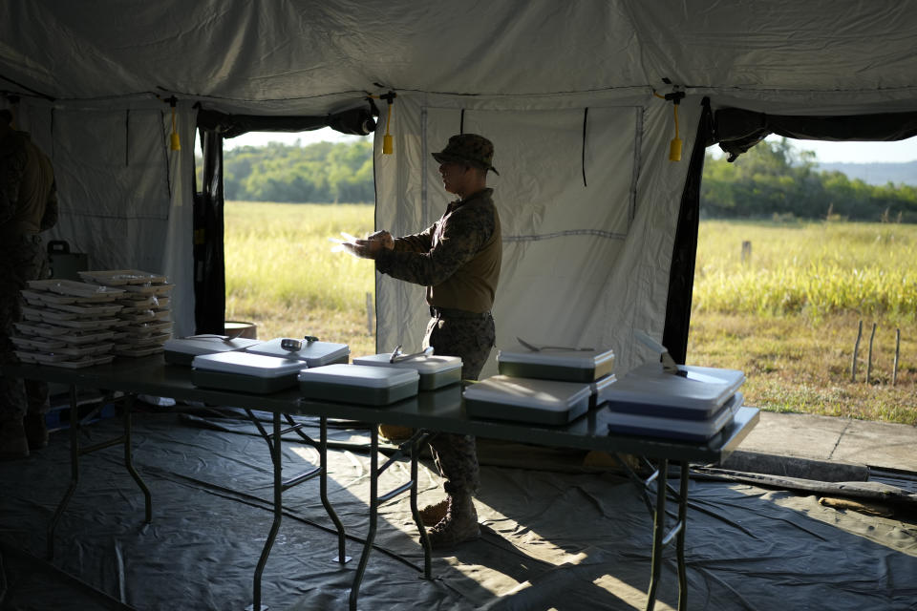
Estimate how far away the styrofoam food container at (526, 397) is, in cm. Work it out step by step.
Opposite edges: (462, 393), (589, 406)
Actual size: about 35.1 cm
Apparent size = sqrt((589 - 462)^2 + (406 - 393)^2) = 128 px
Focal length: about 750 px
Depth = focal length * actual size / apparent size = 750 * 35.1 / 128 = 205.7 cm
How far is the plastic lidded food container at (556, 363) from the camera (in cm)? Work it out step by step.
Opposite edges: (497, 362), (614, 366)
Actual size: about 36.2 cm
Apparent size = sqrt((614 - 497)^2 + (366 - 362)^2) = 117 px
Depth = focal length * actual size / apparent size = 750 * 36.2 / 117 = 232.1 cm
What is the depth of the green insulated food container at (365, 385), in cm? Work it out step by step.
Opposite edges: (298, 380), (418, 389)
Actual size: about 36.0 cm
Apparent size = sqrt((418 - 298)^2 + (389 - 380)^2) = 120 px
Depth = focal length * actual size / apparent size = 750 * 36.0 / 120 = 225.0 cm
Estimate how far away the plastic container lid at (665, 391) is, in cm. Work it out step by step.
Opposite edges: (607, 387), (734, 395)
Actual size: about 33.6 cm
Apparent size = sqrt((734 - 607)^2 + (395 - 387)^2) = 127 px
Depth = focal length * actual size / apparent size = 750 * 33.6 / 127 = 198.4 cm
